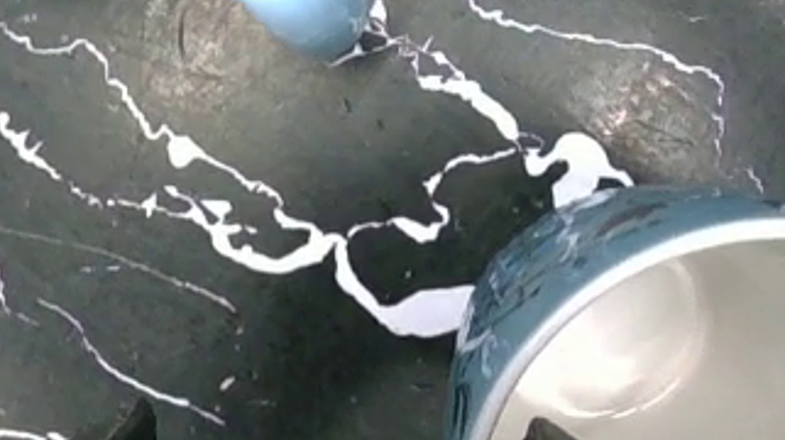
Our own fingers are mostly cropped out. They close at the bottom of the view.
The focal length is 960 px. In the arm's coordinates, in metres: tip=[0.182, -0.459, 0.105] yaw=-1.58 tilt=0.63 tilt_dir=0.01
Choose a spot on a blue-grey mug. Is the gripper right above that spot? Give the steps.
Blue-grey mug: pixel (778, 363)
Going straight down, the gripper lands at: (344, 298)
Error right in the picture: about 0.087 m
Error up in the picture: about -0.003 m
Picture right, in the arm's axes = (cos(yaw), sin(yaw)) = (cos(-1.58), sin(-1.58)) = (-0.009, -1.000)
Picture up, in the arm's axes = (-sin(yaw), cos(yaw)) = (1.000, -0.009)
Move = error right * picture right + error up * picture up = 0.087 * (-0.009, -1.000) + (-0.003) * (1.000, -0.009) = (-0.004, -0.087) m
Goal = tip + move = (0.182, -0.459) + (-0.004, -0.087) = (0.178, -0.546) m
Length of the move = sqrt((-0.004)^2 + (-0.087)^2) = 0.087 m
Lined up (within 0.02 m)? 0.087 >= 0.02, so no
